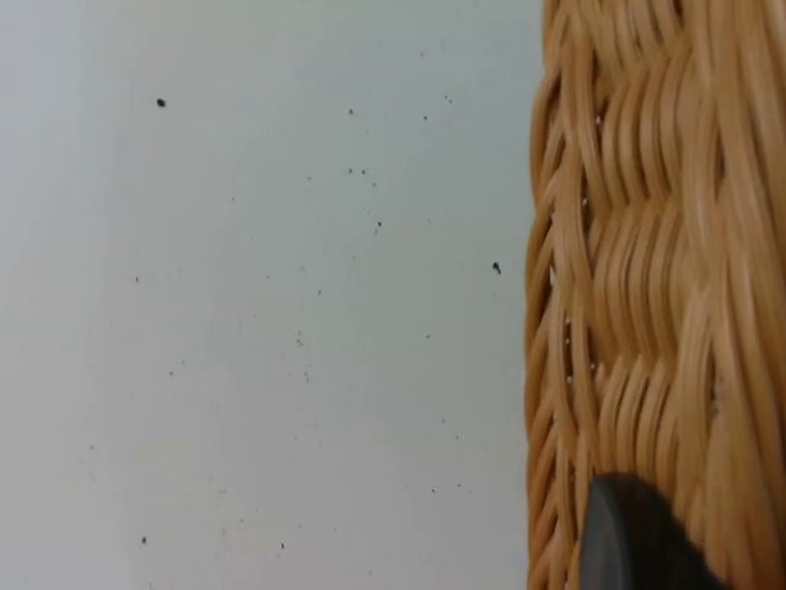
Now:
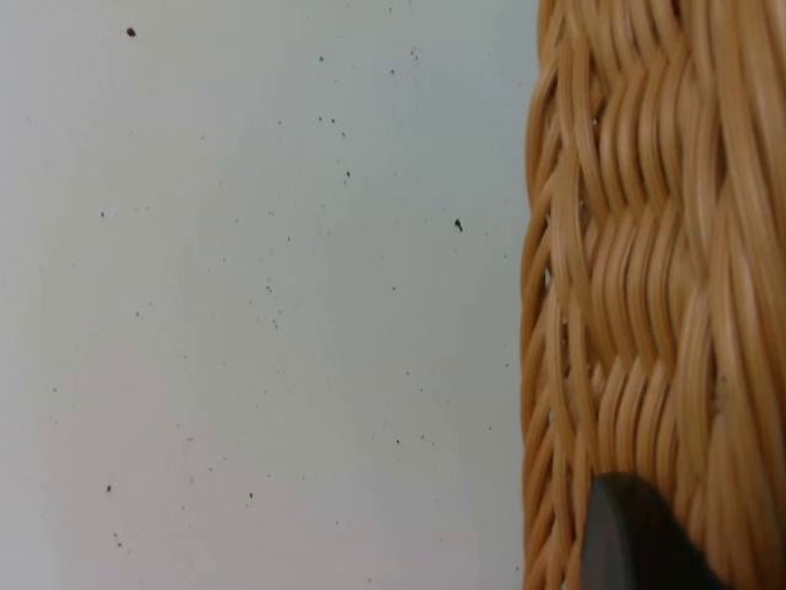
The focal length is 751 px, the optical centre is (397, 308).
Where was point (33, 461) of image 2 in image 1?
[78, 522]
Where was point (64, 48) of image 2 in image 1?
[102, 120]
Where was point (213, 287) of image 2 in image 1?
[249, 344]
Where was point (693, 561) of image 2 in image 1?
on the gripper
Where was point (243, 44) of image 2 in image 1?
[278, 100]
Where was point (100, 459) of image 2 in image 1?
[141, 518]
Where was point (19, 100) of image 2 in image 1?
[59, 174]
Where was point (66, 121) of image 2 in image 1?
[105, 190]
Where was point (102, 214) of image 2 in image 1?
[141, 279]
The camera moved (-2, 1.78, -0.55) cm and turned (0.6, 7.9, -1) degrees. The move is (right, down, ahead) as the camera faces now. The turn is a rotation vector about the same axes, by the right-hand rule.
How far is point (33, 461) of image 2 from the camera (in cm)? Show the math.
Same point in image 1: (78, 522)
Lens distortion: small
Without the rotation = (78, 522) rotated by (-0.6, -7.9, 1) degrees = (-58, 540)
Parallax in x = -58 - 33 = -91 px
Pixels from centre = -58 - 397 = -455 px
Depth = (focal length * move right - pixels from centre * move ahead) / parallax = (751 * (-2) - (-455) * (-0.55)) / (-91) = (-1502 - 250.25) / (-91) = -1752.25 / (-91) = 19.3 cm
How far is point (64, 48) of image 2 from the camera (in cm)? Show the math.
Same point in image 1: (102, 120)
Lens distortion: small
Without the rotation = (102, 120) rotated by (-0.6, -7.9, 1) degrees = (-21, 110)
Parallax in x = -21 - 64 = -85 px
Pixels from centre = -21 - 397 = -418 px
Depth = (focal length * move right - pixels from centre * move ahead) / parallax = (751 * (-2) - (-418) * (-0.55)) / (-85) = (-1502 - 229.9) / (-85) = -1731.9 / (-85) = 20.4 cm
